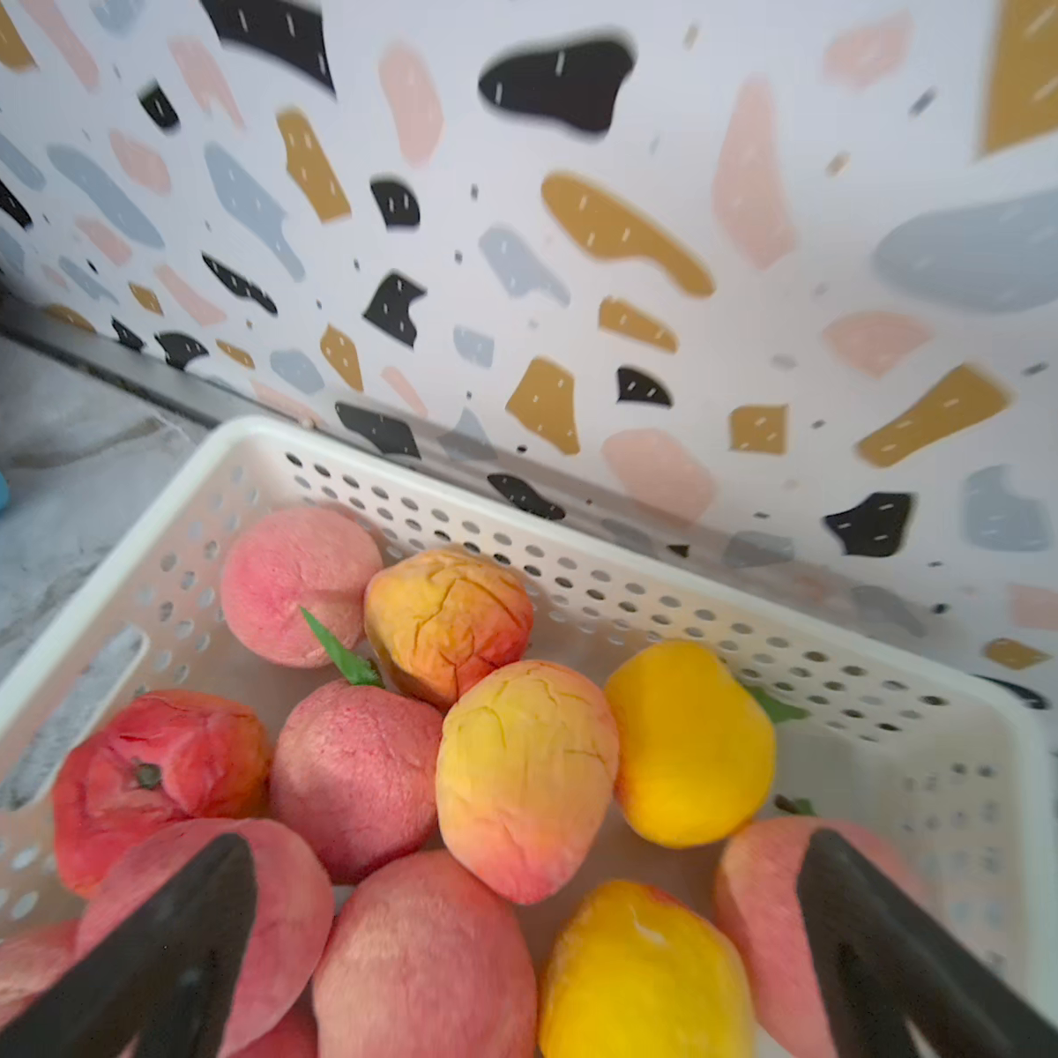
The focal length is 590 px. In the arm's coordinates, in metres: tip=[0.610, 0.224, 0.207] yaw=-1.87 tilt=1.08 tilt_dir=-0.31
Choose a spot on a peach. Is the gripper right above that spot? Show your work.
Peach: pixel (449, 611)
Where the gripper would land: (520, 919)
Gap right in the picture ~ -0.030 m
Gap up in the picture ~ 0.095 m
Picture right, in the arm's axes = (cos(yaw), sin(yaw)) = (cos(-1.87), sin(-1.87)) = (-0.295, -0.956)
Picture up, in the arm's axes = (-sin(yaw), cos(yaw)) = (0.956, -0.295)
Move = gap right * picture right + gap up * picture up = -0.030 * (-0.295, -0.956) + 0.095 * (0.956, -0.295) = (0.100, 0.001) m
New position = tip + move = (0.610, 0.224) + (0.100, 0.001) = (0.710, 0.225) m
Distance to move = sqrt(0.100**2 + 0.001**2) = 0.100 m
Lined up (within 0.02 m)? 0.100 >= 0.02, so no
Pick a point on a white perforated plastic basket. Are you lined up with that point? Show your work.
White perforated plastic basket: pixel (913, 751)
Where the gripper would land: (520, 919)
Gap right in the picture ~ 0.160 m
Gap up in the picture ~ 0.058 m
Picture right, in the arm's axes = (cos(yaw), sin(yaw)) = (cos(-1.87), sin(-1.87)) = (-0.295, -0.956)
Picture up, in the arm's axes = (-sin(yaw), cos(yaw)) = (0.956, -0.295)
Move = gap right * picture right + gap up * picture up = 0.160 * (-0.295, -0.956) + 0.058 * (0.956, -0.295) = (0.008, -0.170) m
New position = tip + move = (0.610, 0.224) + (0.008, -0.170) = (0.618, 0.054) m
Distance to move = sqrt(0.008**2 + (-0.170)**2) = 0.170 m
Lined up (within 0.02 m)? 0.170 >= 0.02, so no
